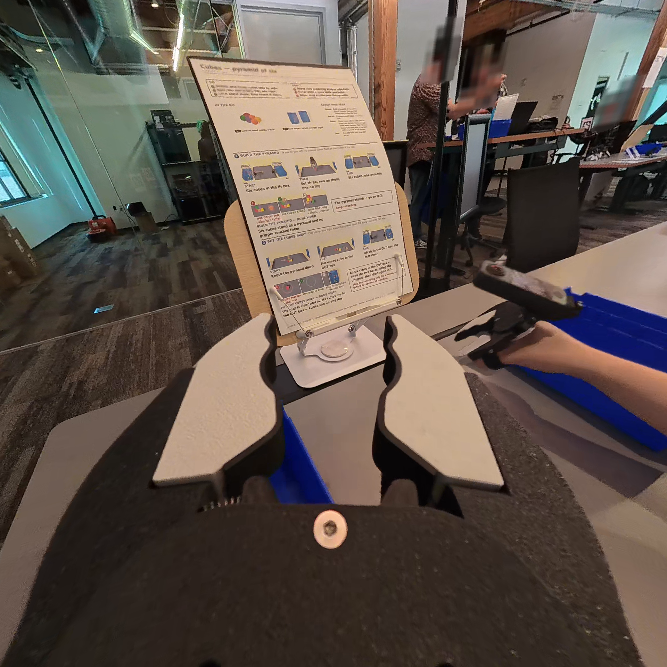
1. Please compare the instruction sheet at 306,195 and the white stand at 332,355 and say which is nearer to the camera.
The instruction sheet.
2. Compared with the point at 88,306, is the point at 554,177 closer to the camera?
Yes.
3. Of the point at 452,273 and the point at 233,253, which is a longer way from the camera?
The point at 452,273, by depth.
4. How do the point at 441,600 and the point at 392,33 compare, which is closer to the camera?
That would be the point at 441,600.
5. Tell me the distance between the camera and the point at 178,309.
Roughly 256.8cm.
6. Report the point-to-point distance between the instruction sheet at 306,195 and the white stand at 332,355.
Roughly 32.1cm in a straight line.
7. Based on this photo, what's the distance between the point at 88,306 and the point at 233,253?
Around 331.0cm.
